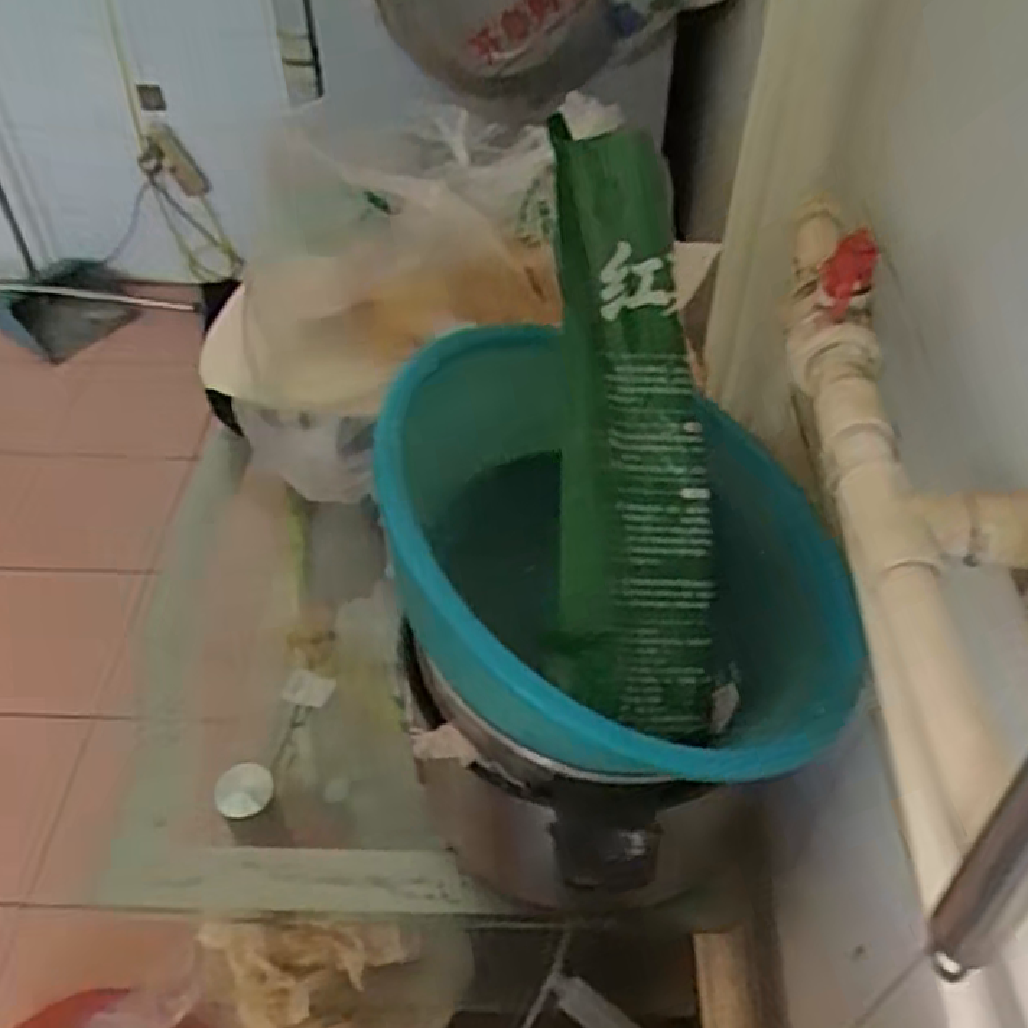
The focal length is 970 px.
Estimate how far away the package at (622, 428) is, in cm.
61.6
